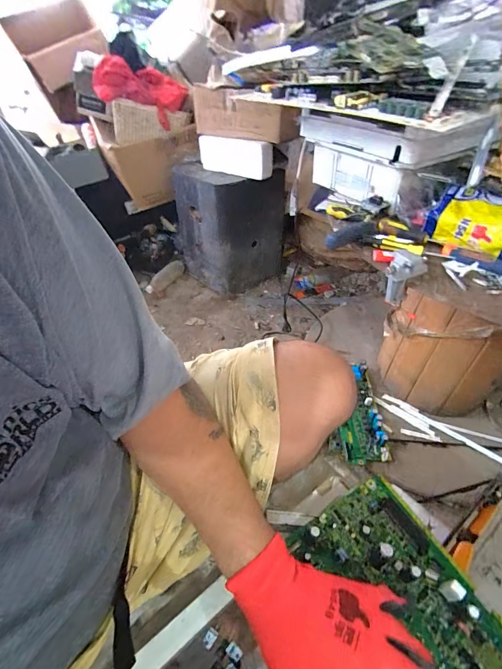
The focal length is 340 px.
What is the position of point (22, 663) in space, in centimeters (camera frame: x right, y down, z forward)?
(-15.1, 21.9, 21.9)

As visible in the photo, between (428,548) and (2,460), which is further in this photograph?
(428,548)

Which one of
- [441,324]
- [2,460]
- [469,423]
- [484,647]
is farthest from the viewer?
[469,423]

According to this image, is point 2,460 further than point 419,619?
No

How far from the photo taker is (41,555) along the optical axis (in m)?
0.232

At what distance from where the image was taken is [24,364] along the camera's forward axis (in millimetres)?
197

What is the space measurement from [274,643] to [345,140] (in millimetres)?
768

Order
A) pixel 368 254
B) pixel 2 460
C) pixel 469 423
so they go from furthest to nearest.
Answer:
pixel 469 423
pixel 368 254
pixel 2 460

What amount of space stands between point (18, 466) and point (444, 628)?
0.397m

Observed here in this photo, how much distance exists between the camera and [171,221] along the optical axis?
153.7 centimetres

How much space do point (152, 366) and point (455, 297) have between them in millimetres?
421

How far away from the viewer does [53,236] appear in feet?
0.670

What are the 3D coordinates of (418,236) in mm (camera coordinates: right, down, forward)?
(282, -163, 581)

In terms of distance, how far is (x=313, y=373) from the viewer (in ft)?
1.226

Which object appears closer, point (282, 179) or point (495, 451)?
point (495, 451)

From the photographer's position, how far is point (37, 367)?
0.669 feet

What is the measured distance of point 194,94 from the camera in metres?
1.094

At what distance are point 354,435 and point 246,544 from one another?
61.0cm

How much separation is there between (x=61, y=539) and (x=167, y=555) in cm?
15.1

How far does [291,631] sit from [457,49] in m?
0.838

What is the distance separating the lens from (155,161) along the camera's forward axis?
4.076ft

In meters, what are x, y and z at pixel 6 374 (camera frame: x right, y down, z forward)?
(-0.134, 0.023, 0.188)

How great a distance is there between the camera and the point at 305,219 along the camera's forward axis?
129.7cm
